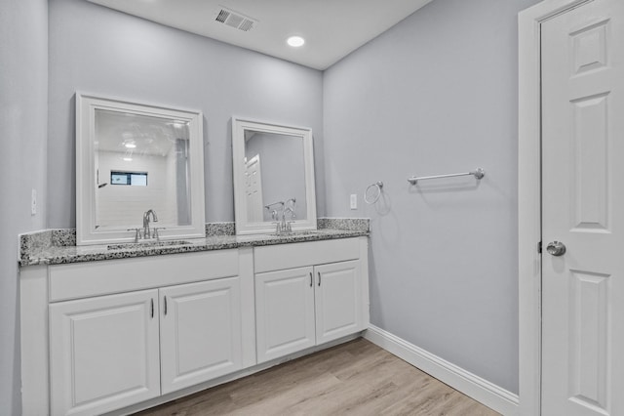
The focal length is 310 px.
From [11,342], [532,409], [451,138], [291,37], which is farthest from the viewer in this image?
[291,37]

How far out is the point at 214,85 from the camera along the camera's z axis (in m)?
2.45

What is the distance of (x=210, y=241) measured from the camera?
6.66ft

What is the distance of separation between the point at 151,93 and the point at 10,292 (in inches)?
59.5

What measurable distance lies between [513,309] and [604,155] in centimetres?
84

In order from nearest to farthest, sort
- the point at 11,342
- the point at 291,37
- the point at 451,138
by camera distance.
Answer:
1. the point at 11,342
2. the point at 451,138
3. the point at 291,37

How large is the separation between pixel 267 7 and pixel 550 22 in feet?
5.33

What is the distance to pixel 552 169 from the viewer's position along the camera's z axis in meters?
1.44

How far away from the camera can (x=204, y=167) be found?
2387 millimetres

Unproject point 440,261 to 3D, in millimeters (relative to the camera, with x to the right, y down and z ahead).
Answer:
(832, 345, 1989)

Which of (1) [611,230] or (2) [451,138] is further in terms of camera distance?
(2) [451,138]

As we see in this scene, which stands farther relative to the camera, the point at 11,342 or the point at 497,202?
the point at 497,202

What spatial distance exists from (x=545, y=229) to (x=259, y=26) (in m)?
2.25

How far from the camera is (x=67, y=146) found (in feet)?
6.39

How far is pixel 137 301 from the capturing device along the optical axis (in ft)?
5.29

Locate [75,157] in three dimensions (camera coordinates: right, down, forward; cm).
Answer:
(-151, -32, 196)

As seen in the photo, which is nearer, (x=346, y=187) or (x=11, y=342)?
(x=11, y=342)

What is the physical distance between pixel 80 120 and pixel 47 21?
599mm

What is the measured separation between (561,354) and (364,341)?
1.38m

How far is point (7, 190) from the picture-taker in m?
1.25

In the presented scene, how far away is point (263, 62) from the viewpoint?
2686 millimetres

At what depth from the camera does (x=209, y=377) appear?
5.91ft

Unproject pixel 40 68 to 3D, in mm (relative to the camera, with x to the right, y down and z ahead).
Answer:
(-1527, -781, 1724)
